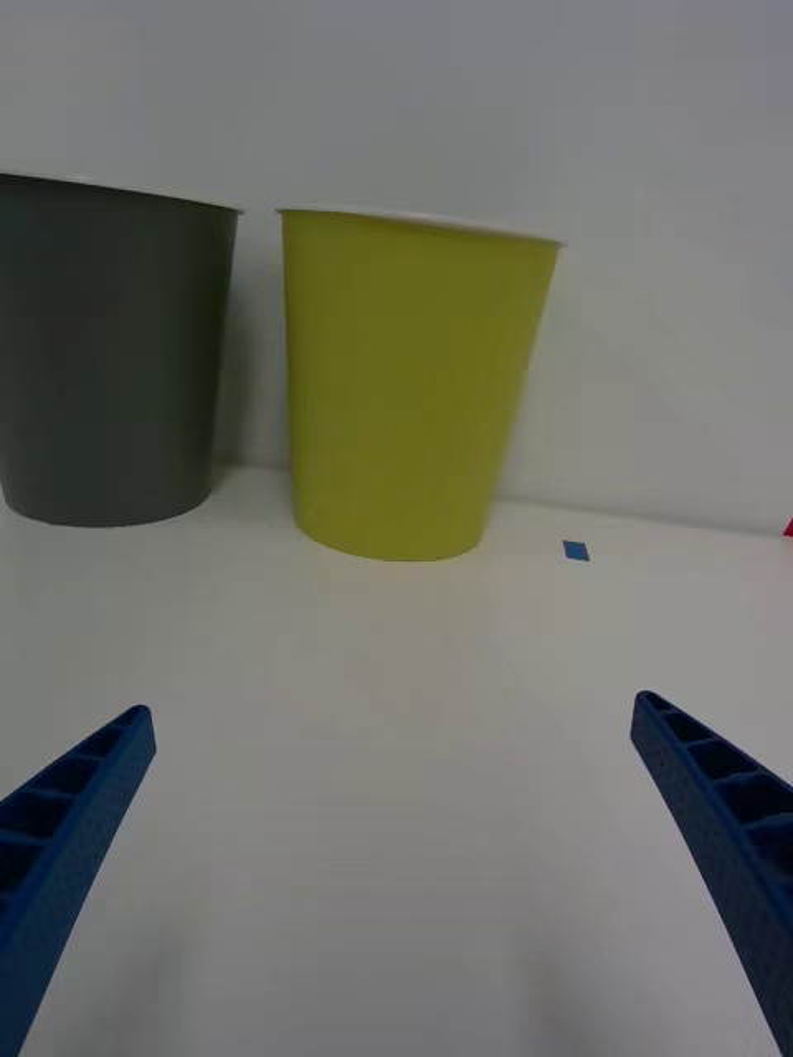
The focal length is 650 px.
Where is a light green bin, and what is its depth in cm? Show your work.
Pixel: (412, 388)
Opposite edges: (380, 558), (422, 222)
Apparent size = √((422 − 380)² + (558 − 222)²) = 339 px
Physical size ≈ 22.6 cm
Distance from the camera = focal length × physical size ÷ apparent size = 650 × 22.6 ÷ 339 = 43.3 cm
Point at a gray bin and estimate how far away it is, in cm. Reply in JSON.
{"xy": [114, 374], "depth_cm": 42.9}
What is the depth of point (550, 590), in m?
0.463
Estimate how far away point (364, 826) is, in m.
0.253
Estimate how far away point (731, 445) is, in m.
0.594
